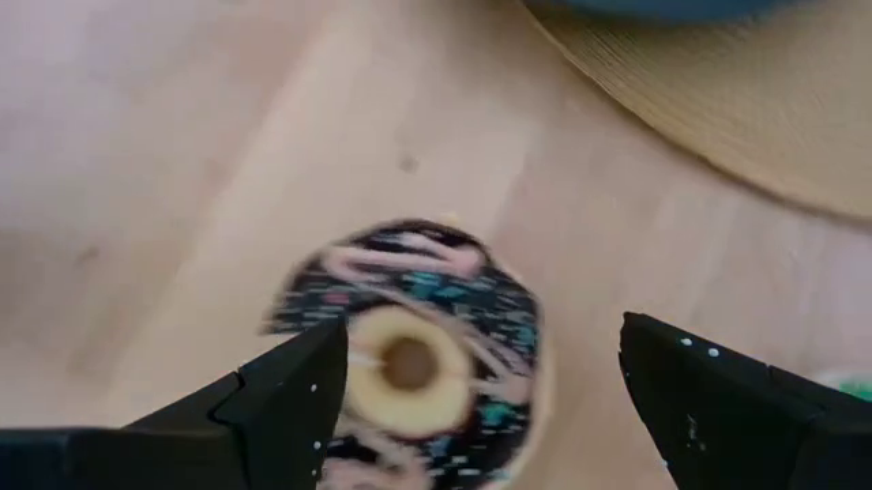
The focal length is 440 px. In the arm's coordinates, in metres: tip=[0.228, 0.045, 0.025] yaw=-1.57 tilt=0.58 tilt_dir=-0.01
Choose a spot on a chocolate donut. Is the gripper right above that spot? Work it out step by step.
Chocolate donut: pixel (410, 357)
Going straight down, the gripper lands at: (477, 328)
Offset right in the image ~ -0.017 m
Offset up in the image ~ -0.008 m
Image right, in the arm's axes = (cos(yaw), sin(yaw)) = (cos(-1.57), sin(-1.57)) = (0.001, -1.000)
Image up, in the arm's axes = (-sin(yaw), cos(yaw)) = (1.000, 0.001)
Move = offset right * image right + offset up * image up = -0.017 * (0.001, -1.000) + (-0.008) * (1.000, 0.001) = (-0.008, 0.017) m
Goal = tip + move = (0.228, 0.045) + (-0.008, 0.017) = (0.220, 0.062) m
Distance to move = sqrt((-0.008)**2 + 0.017**2) = 0.019 m
Lined up (within 0.02 m)? 0.019 < 0.02, so yes
